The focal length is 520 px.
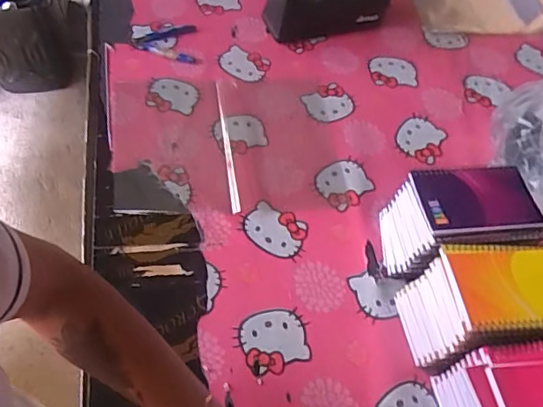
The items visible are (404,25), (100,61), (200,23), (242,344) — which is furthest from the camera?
(404,25)

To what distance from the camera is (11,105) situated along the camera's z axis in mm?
1976

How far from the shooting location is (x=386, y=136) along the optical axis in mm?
844

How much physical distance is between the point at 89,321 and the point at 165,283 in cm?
21.9

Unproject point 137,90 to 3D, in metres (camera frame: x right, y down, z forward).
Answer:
(-0.215, -0.181, 0.808)

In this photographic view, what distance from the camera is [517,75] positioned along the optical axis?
0.98m

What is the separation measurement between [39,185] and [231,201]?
1248 millimetres

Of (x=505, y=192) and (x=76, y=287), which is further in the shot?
(x=505, y=192)

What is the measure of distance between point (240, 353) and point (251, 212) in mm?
197

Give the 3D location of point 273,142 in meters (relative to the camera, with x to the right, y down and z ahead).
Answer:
(0.000, -0.091, 0.796)

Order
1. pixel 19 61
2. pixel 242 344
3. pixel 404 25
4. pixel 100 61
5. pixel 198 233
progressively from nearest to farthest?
pixel 242 344, pixel 198 233, pixel 100 61, pixel 404 25, pixel 19 61

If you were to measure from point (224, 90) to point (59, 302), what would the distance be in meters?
0.52

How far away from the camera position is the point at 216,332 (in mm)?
605

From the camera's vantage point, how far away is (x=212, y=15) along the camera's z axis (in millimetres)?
950

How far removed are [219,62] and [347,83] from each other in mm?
216

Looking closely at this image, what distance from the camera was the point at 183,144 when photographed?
75.8cm

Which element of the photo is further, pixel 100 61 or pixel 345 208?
pixel 100 61

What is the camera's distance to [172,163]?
73.5 cm

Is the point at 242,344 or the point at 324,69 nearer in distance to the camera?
the point at 242,344

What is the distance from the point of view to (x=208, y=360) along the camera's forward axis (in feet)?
1.92

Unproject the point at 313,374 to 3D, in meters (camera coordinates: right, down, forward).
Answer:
(0.045, 0.194, 0.600)

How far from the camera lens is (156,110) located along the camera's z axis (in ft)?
2.59

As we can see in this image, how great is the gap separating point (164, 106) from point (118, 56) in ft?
0.46
